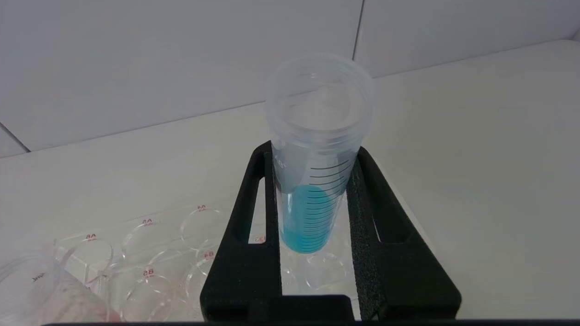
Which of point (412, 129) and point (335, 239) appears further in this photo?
point (412, 129)

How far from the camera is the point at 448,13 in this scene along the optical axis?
0.370m

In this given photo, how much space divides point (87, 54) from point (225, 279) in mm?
295

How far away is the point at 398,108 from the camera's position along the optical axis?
0.386 meters

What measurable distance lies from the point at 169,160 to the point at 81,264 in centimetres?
12.7

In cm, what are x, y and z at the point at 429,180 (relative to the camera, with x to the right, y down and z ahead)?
(14.8, 1.9, 31.8)

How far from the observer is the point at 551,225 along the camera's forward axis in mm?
287

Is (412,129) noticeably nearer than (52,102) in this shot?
No

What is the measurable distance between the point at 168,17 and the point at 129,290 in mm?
242

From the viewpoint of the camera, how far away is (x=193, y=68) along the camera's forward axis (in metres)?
0.317

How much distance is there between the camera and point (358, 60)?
0.384m

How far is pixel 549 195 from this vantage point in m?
0.307

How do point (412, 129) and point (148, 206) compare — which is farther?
point (412, 129)

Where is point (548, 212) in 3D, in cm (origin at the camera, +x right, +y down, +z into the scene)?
(25.6, 5.0, 29.5)

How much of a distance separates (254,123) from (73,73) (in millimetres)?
189

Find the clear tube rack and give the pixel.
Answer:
(146, 255)

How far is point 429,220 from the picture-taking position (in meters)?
0.290

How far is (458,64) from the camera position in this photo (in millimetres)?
448
